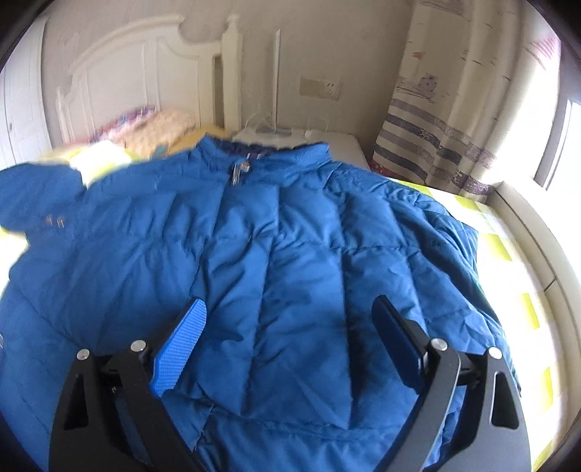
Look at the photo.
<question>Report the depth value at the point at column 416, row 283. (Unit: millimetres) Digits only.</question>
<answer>132</answer>
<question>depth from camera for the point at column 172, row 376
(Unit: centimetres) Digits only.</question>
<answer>6.7</answer>
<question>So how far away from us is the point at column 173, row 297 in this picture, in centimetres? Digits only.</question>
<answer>12.2</answer>
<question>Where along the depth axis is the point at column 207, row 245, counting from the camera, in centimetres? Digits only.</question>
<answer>15.2</answer>
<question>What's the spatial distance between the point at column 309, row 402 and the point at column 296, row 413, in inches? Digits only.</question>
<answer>0.3</answer>
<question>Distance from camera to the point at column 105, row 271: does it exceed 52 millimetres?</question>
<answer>Yep</answer>
